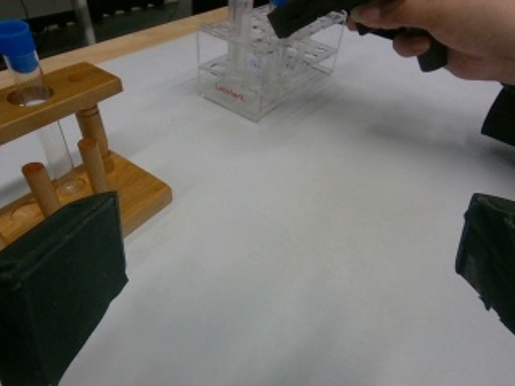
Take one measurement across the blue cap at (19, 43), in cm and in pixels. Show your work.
Real span ≈ 1.4 cm
Edge pixels: (2, 52), (31, 38)
Span in the image = √((31 - 2)² + (52 - 38)²) = 32 px
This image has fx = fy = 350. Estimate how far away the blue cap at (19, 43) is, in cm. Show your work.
Distance = focal length × real span / span in the image = 350 × 1.4 / 32 = 15.3 cm
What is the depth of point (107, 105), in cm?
34.5
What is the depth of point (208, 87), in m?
0.376
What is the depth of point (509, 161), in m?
0.328
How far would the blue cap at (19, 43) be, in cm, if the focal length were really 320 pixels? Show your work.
Distance = focal length × real span / span in the image = 320 × 1.4 / 32 = 14.0 cm
